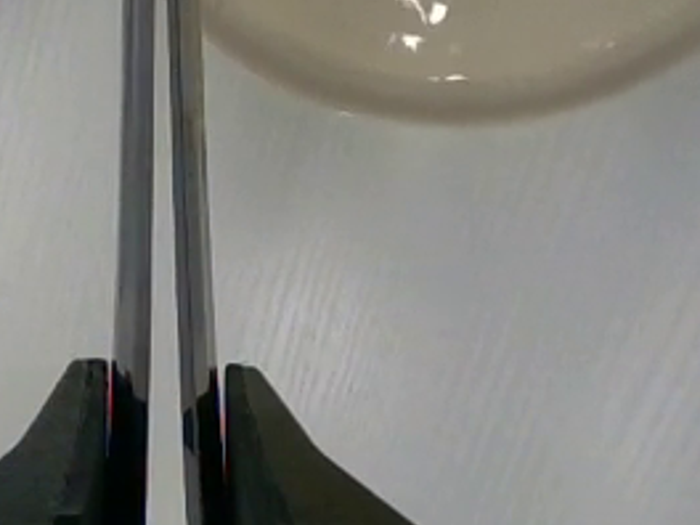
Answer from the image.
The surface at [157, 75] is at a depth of 28.6 centimeters.
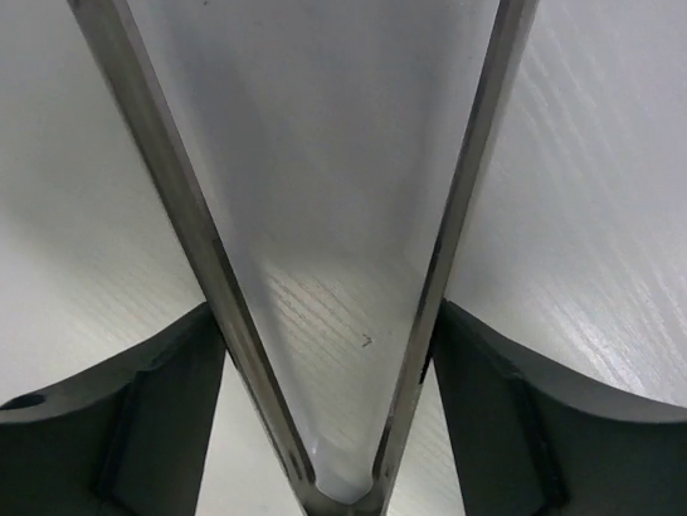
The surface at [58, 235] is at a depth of 13.8 centimeters.
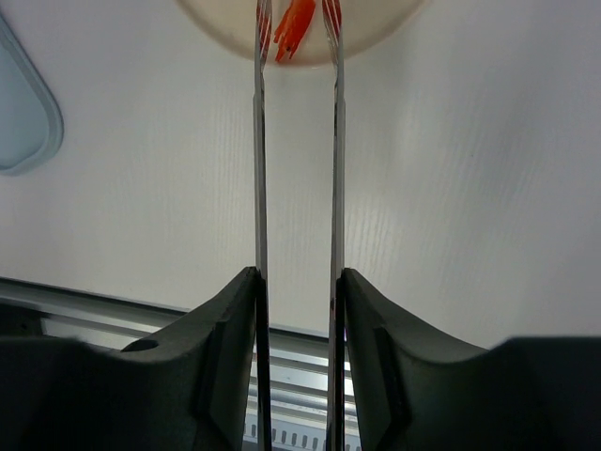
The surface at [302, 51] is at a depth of 24.7 centimeters.
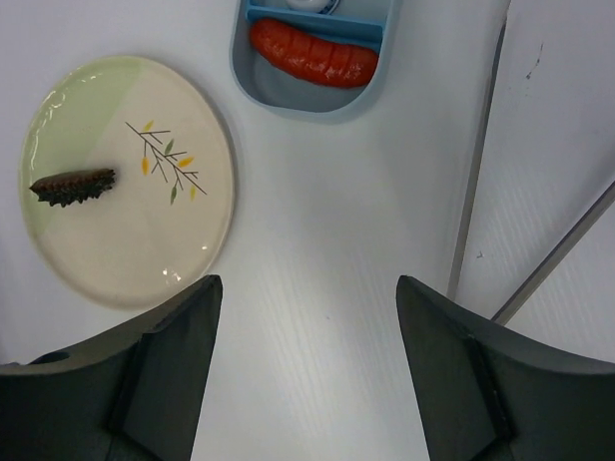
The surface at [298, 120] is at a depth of 29.3 centimeters.
